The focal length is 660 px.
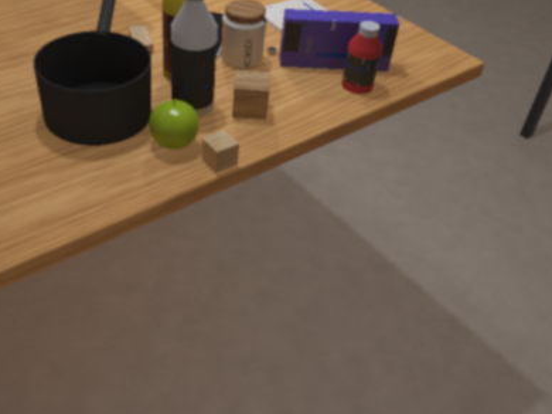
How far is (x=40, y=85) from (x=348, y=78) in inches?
19.34

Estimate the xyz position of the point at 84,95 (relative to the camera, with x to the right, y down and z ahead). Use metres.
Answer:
(-0.261, -0.151, 0.882)

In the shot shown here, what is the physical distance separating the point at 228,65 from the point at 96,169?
0.34 m

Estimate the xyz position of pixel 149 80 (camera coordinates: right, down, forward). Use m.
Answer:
(-0.184, -0.184, 0.949)

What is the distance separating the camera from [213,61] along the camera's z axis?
3.188 ft

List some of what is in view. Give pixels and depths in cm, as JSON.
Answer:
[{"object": "pot", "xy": [92, 71], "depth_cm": 104.0}, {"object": "block", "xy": [251, 95], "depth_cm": 99.9}, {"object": "jar", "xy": [244, 33], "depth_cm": 108.3}]

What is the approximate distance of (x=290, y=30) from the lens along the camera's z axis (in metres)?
1.10

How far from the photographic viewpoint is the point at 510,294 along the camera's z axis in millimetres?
2041

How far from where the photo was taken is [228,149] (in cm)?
91.3

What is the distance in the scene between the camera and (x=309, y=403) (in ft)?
5.56

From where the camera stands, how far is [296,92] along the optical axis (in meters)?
1.10

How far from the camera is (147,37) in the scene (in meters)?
1.15

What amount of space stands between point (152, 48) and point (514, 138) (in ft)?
6.16

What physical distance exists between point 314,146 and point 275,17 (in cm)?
36.1

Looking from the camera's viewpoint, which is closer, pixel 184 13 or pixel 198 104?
pixel 184 13

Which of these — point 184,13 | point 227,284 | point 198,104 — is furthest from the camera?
point 227,284

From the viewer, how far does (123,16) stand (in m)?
1.24

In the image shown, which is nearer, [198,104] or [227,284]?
[198,104]
